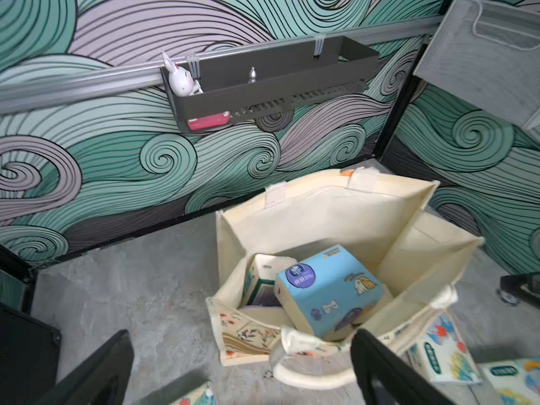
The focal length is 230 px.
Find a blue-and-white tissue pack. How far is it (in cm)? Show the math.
Pixel: (328, 290)
Opposite edges: (293, 321), (359, 261)
Span in the image = sqrt((359 - 293)^2 + (321 - 261)^2) = 89 px
True span: about 14.0 cm
Distance = focal length * true span / span in the image = 230 * 14.0 / 89 = 36.2 cm
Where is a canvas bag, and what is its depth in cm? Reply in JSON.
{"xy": [359, 208], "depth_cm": 39.1}
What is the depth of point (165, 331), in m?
0.498
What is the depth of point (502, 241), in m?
0.616
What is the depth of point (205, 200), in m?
0.719
